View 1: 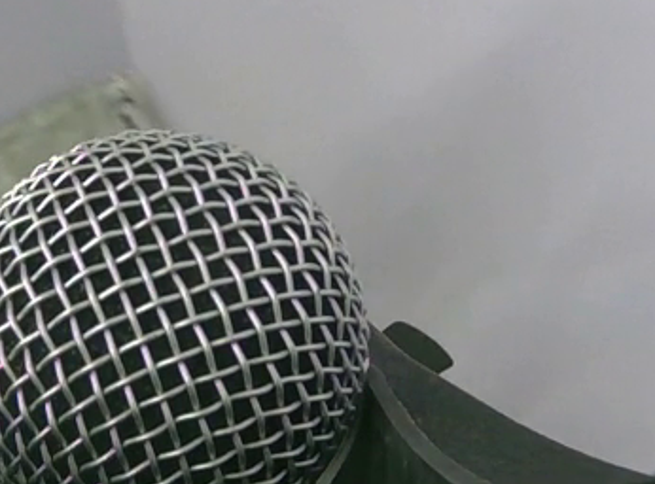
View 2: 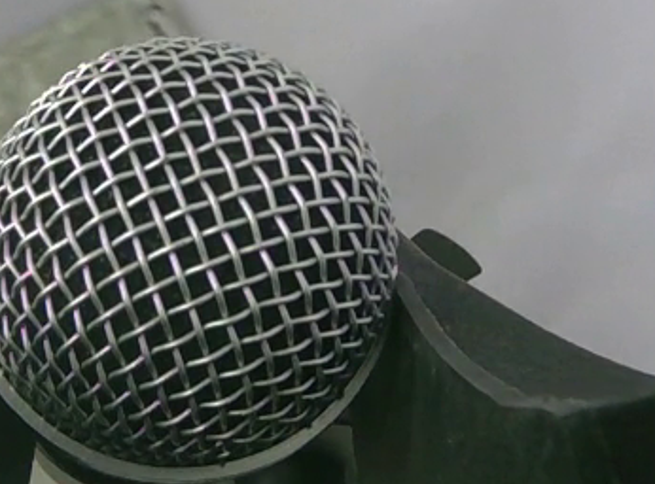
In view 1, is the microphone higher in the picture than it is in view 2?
no
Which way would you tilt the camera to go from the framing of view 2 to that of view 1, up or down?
up
